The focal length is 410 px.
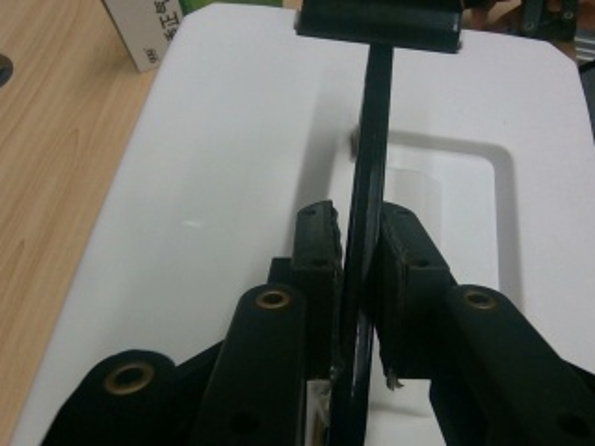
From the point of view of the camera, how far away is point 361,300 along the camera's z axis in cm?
8.9

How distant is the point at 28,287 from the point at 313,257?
273 millimetres

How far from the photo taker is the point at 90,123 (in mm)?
336

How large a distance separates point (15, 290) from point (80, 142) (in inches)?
4.81

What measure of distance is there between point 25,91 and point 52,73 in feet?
0.091

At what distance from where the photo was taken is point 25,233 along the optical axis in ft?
0.973

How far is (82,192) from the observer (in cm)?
31.0

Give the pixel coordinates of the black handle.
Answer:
[367,186]

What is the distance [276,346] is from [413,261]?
3.2 cm

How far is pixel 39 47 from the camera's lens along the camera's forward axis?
373 mm

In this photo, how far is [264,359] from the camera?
58 millimetres

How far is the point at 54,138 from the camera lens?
0.331 metres

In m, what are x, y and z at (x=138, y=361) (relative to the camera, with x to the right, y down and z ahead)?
(-0.024, 0.021, 0.062)

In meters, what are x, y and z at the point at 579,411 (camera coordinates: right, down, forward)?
(0.034, 0.023, 0.047)

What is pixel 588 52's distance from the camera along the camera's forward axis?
1.049m

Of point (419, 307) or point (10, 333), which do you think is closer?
point (419, 307)

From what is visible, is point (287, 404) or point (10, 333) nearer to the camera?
point (287, 404)

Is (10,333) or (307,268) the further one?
(10,333)
